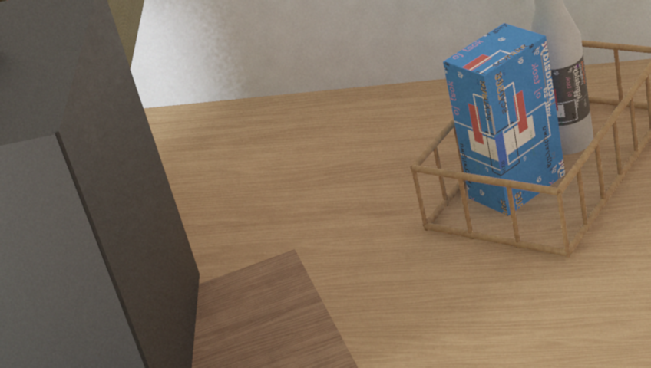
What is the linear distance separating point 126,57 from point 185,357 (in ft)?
1.020

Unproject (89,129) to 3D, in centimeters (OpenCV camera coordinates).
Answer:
(-20.5, -4.7, 115.5)

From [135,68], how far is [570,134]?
628 millimetres

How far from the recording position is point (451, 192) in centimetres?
151.7

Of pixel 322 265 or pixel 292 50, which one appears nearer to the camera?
pixel 322 265

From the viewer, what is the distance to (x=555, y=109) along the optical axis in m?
1.464

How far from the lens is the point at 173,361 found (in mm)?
1298

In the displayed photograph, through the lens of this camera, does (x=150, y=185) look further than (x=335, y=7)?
No

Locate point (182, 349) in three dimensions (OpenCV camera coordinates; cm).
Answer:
(-14.4, 16.8, 134.3)

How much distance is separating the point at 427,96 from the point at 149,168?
0.491m

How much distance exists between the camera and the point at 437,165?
4.860 ft

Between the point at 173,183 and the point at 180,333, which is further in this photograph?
the point at 173,183

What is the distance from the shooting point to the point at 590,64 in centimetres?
170.1

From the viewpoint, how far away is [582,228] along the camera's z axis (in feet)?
4.625

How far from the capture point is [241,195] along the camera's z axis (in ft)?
5.322

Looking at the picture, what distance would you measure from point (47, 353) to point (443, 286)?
0.428m

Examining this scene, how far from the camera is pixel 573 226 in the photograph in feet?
4.690

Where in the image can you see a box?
(505, 114)
